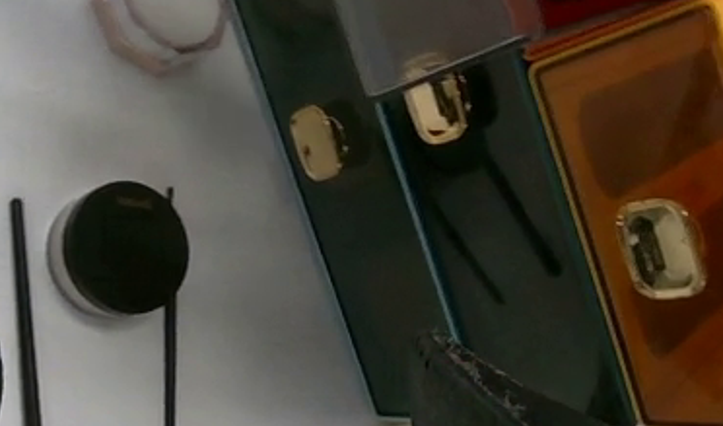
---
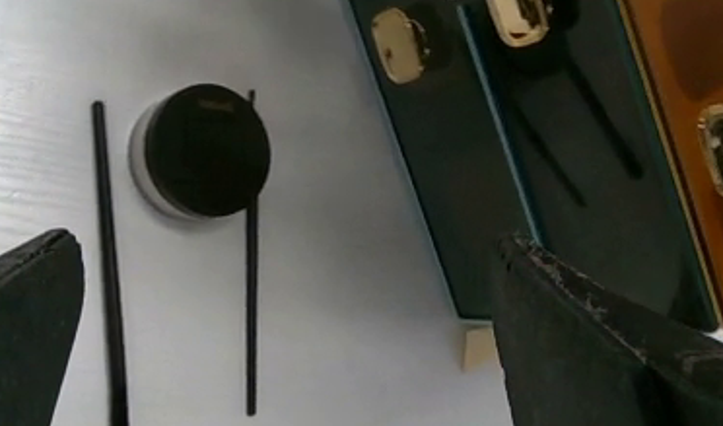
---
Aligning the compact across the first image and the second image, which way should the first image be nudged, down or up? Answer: up
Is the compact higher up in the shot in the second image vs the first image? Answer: yes
